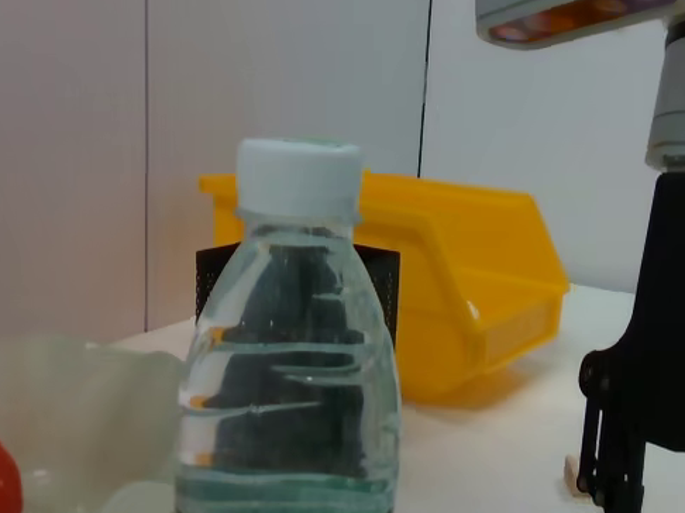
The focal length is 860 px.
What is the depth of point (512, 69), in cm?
89.1
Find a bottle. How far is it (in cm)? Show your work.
Pixel: (289, 437)
Edges: (189, 358), (393, 364)
Span in the image = √((393 - 189)² + (364 - 358)²) = 204 px
Physical span ≈ 5.2 cm
Depth = focal length × physical span / span in the image = 860 × 5.2 / 204 = 21.9 cm
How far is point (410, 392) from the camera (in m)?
0.528
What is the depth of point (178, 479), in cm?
22.2
